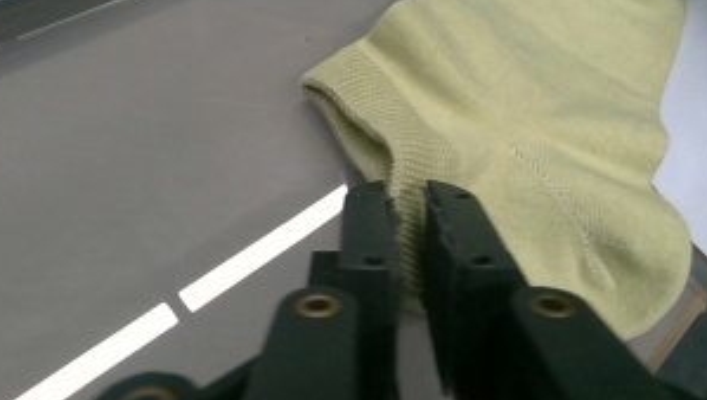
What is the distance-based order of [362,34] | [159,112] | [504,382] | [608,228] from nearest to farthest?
1. [504,382]
2. [608,228]
3. [159,112]
4. [362,34]

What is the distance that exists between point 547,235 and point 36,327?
0.102 metres

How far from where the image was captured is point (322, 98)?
122 millimetres

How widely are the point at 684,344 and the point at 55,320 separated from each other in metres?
0.135

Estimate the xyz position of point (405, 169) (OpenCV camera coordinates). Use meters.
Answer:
(0.010, -0.006, 0.100)

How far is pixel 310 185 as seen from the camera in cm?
12.4

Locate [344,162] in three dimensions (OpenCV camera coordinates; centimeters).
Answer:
(-0.2, -0.9, 12.7)

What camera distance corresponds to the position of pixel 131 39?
5.18 inches

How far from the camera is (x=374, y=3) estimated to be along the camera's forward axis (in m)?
0.154

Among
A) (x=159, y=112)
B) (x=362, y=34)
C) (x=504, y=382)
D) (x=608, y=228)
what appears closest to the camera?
(x=504, y=382)

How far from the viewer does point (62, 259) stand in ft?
0.346

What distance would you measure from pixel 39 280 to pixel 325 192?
0.206 feet

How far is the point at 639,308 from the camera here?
0.102 metres

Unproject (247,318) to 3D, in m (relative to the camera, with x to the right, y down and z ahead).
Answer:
(-0.022, 0.025, 0.108)

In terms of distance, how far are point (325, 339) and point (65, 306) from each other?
0.222ft

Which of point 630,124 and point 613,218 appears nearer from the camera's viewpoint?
point 613,218

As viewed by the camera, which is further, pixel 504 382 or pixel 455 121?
pixel 455 121

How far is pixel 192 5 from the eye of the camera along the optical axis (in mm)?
140

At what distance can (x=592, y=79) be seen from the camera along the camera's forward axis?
14.6 centimetres

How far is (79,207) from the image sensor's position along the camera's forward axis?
0.111 meters

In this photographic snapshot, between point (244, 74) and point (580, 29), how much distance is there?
0.107 meters
